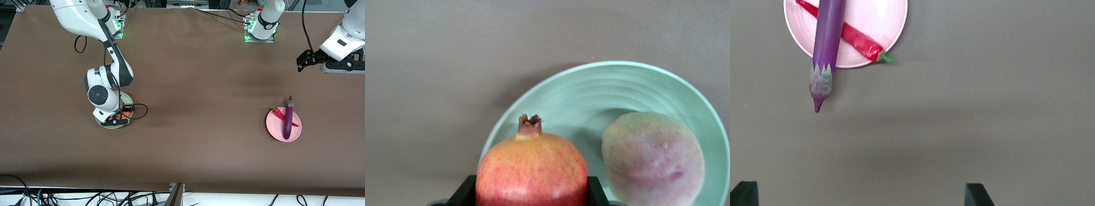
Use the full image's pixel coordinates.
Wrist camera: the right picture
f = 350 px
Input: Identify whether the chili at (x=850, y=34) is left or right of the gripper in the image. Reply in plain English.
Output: The side of the gripper that the chili at (x=850, y=34) is on is the left.
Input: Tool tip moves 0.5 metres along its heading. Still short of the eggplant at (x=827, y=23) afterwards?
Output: Nope.
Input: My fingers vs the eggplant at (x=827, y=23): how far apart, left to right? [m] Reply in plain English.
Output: For the fingers to line up with the eggplant at (x=827, y=23), the hand should shift 0.075 metres to the left.
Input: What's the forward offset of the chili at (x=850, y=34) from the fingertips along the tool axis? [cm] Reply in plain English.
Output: Counting only the direction the gripper points, the chili at (x=850, y=34) is ahead of the jaw tips by 39.9 centimetres.
